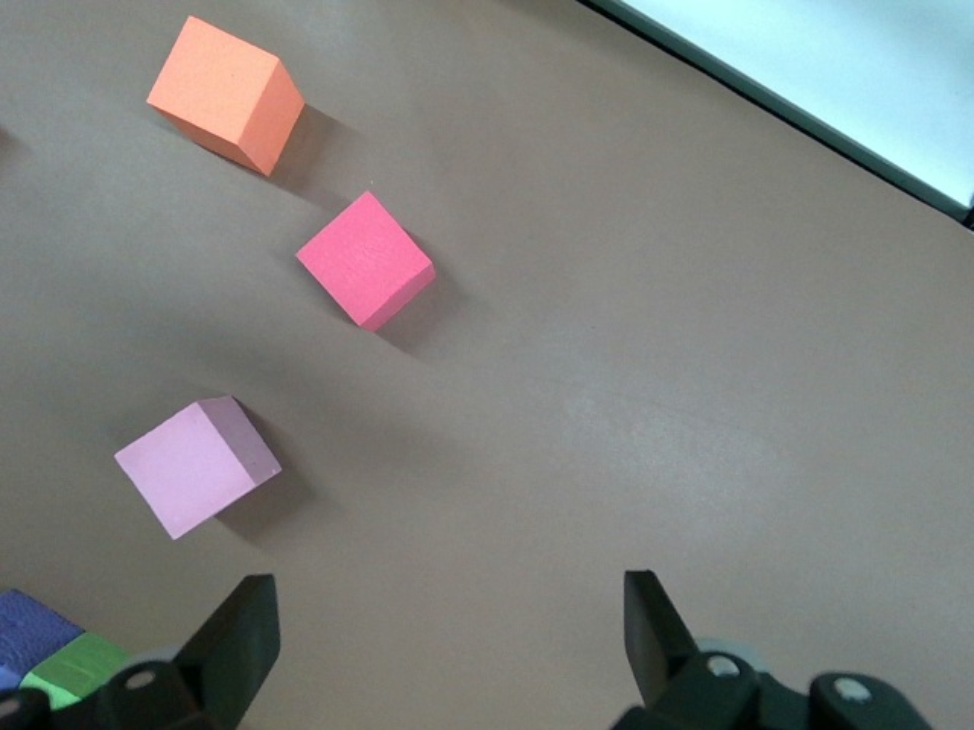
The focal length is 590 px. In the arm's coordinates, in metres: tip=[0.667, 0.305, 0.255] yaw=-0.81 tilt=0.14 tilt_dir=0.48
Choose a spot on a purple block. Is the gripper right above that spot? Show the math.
Purple block: at (198, 463)
Going straight down, the gripper lands at: (458, 459)
Gap right in the image ≈ -0.156 m
Gap up in the image ≈ 0.009 m
Image right, in the arm's axes = (cos(yaw), sin(yaw)) = (cos(-0.81), sin(-0.81)) = (0.689, -0.724)
Image up, in the arm's axes = (-sin(yaw), cos(yaw)) = (0.724, 0.689)
Move = gap right × image right + gap up × image up = -0.156 × (0.689, -0.724) + 0.009 × (0.724, 0.689) = (-0.101, 0.119) m
New position = tip + move = (0.667, 0.305) + (-0.101, 0.119) = (0.566, 0.424) m
Length of the move = √((-0.101)² + 0.119²) = 0.156 m
Lined up (within 0.02 m)? 0.156 ≥ 0.02, so no
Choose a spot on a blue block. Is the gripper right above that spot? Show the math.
Blue block: at (35, 631)
Going straight down, the gripper lands at: (458, 459)
Gap right in the image ≈ -0.277 m
Gap up in the image ≈ -0.104 m
Image right, in the arm's axes = (cos(yaw), sin(yaw)) = (cos(-0.81), sin(-0.81)) = (0.689, -0.724)
Image up, in the arm's axes = (-sin(yaw), cos(yaw)) = (0.724, 0.689)
Move = gap right × image right + gap up × image up = -0.277 × (0.689, -0.724) + (-0.104) × (0.724, 0.689) = (-0.266, 0.129) m
New position = tip + move = (0.667, 0.305) + (-0.266, 0.129) = (0.401, 0.434) m
Length of the move = √((-0.266)² + 0.129²) = 0.296 m
Lined up (within 0.02 m)? 0.296 ≥ 0.02, so no
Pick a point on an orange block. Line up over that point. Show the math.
Orange block: at (229, 92)
Going straight down, the gripper lands at: (458, 459)
Gap right in the image ≈ -0.134 m
Gap up in the image ≈ 0.233 m
Image right, in the arm's axes = (cos(yaw), sin(yaw)) = (cos(-0.81), sin(-0.81)) = (0.689, -0.724)
Image up, in the arm's axes = (-sin(yaw), cos(yaw)) = (0.724, 0.689)
Move = gap right × image right + gap up × image up = -0.134 × (0.689, -0.724) + 0.233 × (0.724, 0.689) = (0.076, 0.258) m
New position = tip + move = (0.667, 0.305) + (0.076, 0.258) = (0.743, 0.563) m
Length of the move = √(0.076² + 0.258²) = 0.269 m
Already lined up (within 0.02 m)? 0.269 ≥ 0.02, so no
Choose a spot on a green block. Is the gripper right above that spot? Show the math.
Green block: at (72, 672)
Going straight down, the gripper lands at: (458, 459)
Gap right in the image ≈ -0.242 m
Gap up in the image ≈ -0.123 m
Image right, in the arm's axes = (cos(yaw), sin(yaw)) = (cos(-0.81), sin(-0.81)) = (0.689, -0.724)
Image up, in the arm's axes = (-sin(yaw), cos(yaw)) = (0.724, 0.689)
Move = gap right × image right + gap up × image up = -0.242 × (0.689, -0.724) + (-0.123) × (0.724, 0.689) = (-0.256, 0.090) m
New position = tip + move = (0.667, 0.305) + (-0.256, 0.090) = (0.411, 0.395) m
Length of the move = √((-0.256)² + 0.090²) = 0.271 m
Lined up (within 0.02 m)? 0.271 ≥ 0.02, so no
